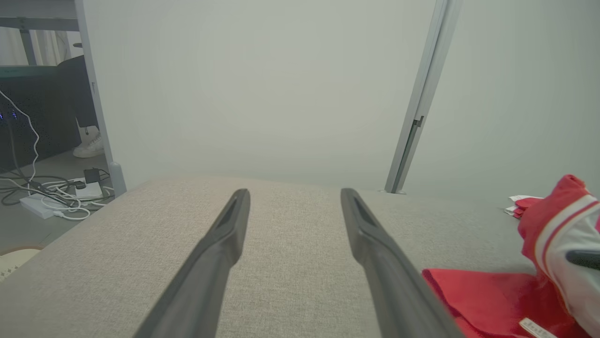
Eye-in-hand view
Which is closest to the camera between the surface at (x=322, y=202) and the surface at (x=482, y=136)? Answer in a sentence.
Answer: That's the surface at (x=322, y=202).
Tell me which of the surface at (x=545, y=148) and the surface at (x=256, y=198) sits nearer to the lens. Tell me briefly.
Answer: The surface at (x=256, y=198), I think.
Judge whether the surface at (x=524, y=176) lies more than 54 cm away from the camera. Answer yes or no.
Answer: Yes
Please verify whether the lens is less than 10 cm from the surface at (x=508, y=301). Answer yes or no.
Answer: No
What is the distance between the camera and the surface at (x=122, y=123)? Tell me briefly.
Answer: Somewhere near 76.6 cm.
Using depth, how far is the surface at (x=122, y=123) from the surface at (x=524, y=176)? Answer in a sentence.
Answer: I get 141.5 cm.
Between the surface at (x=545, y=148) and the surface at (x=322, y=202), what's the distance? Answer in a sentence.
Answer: That's roughly 85.9 cm.
